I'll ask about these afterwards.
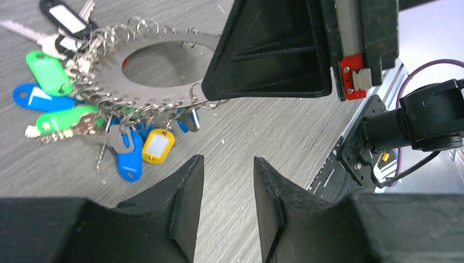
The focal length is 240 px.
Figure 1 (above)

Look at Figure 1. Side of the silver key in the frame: left.
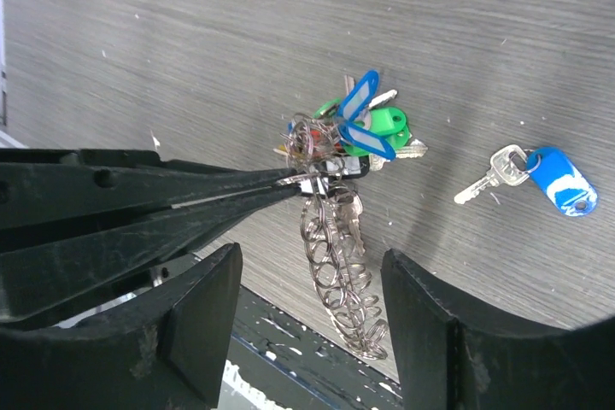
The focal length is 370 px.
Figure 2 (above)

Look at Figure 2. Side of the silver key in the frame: right.
